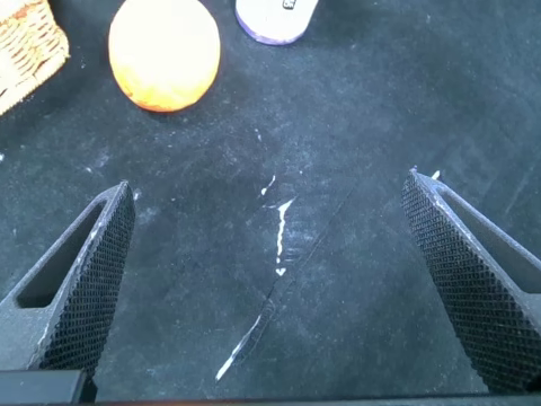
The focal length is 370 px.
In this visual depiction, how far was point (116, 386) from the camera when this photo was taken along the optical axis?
20.2 centimetres

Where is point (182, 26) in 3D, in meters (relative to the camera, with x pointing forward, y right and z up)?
(0.214, -0.053, 0.106)

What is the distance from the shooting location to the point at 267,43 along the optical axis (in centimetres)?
30.7

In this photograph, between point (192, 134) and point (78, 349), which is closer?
point (78, 349)

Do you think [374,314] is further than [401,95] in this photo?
No

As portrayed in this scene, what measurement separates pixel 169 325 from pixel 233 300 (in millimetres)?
43

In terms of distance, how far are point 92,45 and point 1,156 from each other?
10.6 centimetres

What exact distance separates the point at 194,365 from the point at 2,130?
19.9 cm

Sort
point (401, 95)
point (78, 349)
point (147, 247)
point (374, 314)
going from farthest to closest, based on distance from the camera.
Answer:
point (401, 95)
point (374, 314)
point (147, 247)
point (78, 349)

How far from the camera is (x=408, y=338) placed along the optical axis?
10.32 inches

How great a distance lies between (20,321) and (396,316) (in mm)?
246

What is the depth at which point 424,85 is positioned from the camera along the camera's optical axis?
0.340 meters

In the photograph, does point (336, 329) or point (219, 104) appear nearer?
point (336, 329)

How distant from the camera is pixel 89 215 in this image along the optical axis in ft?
0.322

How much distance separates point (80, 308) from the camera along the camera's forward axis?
7.8cm

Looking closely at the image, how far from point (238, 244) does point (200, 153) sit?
71 mm

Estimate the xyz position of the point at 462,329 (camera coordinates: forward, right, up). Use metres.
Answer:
(0.095, 0.048, -0.032)

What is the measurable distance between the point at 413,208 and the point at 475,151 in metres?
0.256

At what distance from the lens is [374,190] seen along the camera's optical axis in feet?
0.957

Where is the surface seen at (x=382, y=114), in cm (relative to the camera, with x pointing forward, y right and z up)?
(31.7, 9.4, 7.5)

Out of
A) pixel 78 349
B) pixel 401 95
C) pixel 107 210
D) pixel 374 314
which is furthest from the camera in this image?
pixel 401 95

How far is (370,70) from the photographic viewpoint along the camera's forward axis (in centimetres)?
32.9

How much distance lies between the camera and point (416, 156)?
1.027 ft
